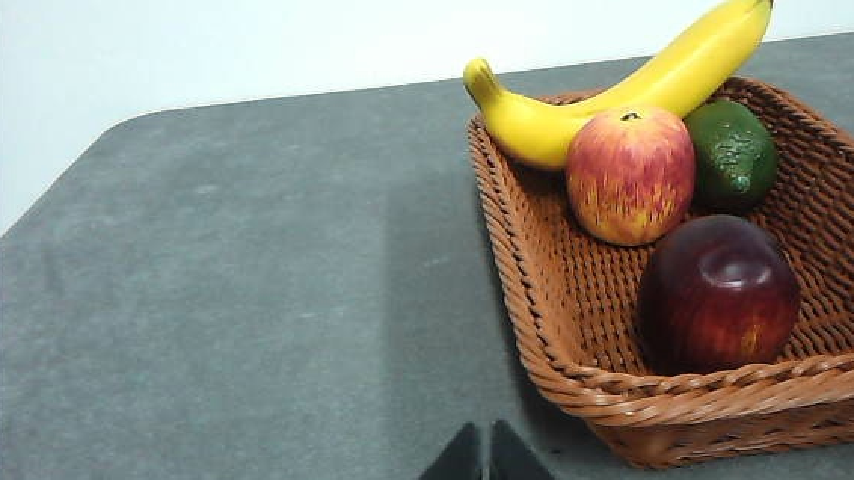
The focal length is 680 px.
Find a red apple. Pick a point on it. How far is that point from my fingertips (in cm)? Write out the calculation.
Where the fingertips would meet: at (491, 441), depth ~ 12.3 cm
Red apple: at (629, 175), depth ~ 34.4 cm
Forward = object depth - fingertip depth = 34.4 - 12.3 = 22.1 cm
Right of the fingertips ~ 7.1 cm
Down from the fingertips ~ -8.1 cm
Distance = sqrt(forward**2 + right**2 + down**2) = sqrt(22.1**2 + 7.1**2 + (-8.1)**2) = 24.6 cm
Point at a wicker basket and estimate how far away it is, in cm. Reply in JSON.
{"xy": [838, 384], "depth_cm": 20.9}
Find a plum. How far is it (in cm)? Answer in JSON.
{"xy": [717, 293], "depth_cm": 25.7}
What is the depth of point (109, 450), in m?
0.292
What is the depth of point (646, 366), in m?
0.301
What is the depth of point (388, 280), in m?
0.389
